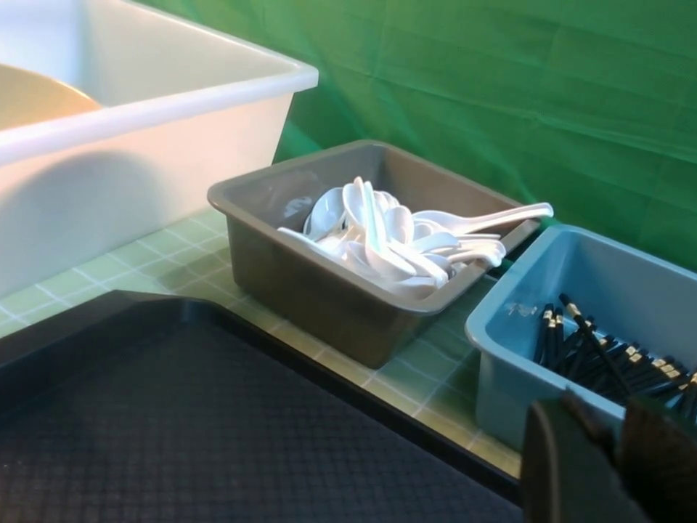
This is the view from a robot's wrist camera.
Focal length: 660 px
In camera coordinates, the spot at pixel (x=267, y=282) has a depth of 21.0 inches.
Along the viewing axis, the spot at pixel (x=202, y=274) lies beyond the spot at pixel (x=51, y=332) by 5.3 inches.
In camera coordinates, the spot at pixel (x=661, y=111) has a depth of 24.3 inches.
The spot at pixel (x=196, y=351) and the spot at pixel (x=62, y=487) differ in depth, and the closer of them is the spot at pixel (x=62, y=487).
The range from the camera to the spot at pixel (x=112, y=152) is 19.6 inches.
